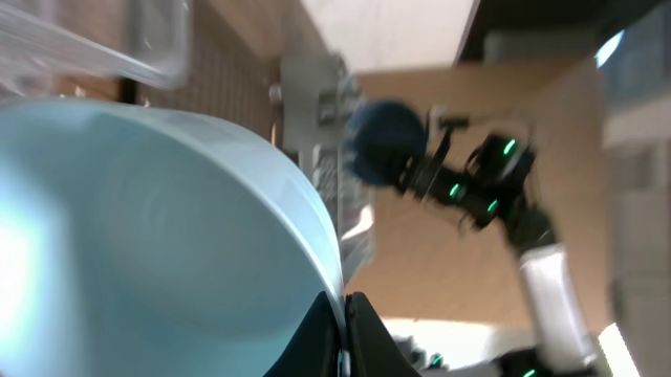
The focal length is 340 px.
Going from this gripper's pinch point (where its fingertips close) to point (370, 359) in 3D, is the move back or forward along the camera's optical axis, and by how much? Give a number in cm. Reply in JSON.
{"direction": "back", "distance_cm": 3.7}

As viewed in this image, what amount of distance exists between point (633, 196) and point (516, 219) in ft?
7.815

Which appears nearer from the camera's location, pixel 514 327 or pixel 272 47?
pixel 272 47

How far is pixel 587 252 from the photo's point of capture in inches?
39.53

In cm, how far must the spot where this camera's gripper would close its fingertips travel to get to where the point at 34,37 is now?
23.7

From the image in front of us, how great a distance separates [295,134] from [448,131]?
0.803ft

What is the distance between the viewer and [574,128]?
39.34 inches

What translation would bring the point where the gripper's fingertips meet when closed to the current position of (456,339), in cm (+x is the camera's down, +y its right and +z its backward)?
(46.3, 38.8, -101.8)

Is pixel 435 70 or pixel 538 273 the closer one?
pixel 538 273

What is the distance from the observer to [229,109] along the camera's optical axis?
0.414m

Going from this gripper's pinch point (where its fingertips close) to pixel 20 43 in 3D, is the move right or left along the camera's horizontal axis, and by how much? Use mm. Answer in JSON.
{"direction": "left", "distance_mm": 175}

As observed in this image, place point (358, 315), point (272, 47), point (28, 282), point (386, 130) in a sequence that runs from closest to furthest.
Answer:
point (358, 315) → point (28, 282) → point (272, 47) → point (386, 130)

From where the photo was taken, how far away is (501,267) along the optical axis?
106.3 cm

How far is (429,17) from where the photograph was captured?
0.808 meters

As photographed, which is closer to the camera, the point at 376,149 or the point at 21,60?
the point at 21,60

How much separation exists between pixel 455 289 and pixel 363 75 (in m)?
0.753

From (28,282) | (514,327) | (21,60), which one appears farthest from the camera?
(514,327)

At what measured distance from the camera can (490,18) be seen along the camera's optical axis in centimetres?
87.5

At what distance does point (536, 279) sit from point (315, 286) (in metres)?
0.448

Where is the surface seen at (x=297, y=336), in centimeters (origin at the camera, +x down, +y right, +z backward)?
(2.9, -0.8, -6.7)

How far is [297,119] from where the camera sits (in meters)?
0.569

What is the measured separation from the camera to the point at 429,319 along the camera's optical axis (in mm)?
1123

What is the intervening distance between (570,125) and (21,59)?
1192 mm

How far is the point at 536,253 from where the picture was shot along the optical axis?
457mm

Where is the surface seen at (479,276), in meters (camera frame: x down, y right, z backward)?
(0.280, 0.446, -1.075)

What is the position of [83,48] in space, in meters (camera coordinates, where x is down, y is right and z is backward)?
(-0.094, -0.172, -0.227)

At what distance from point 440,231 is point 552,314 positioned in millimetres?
635
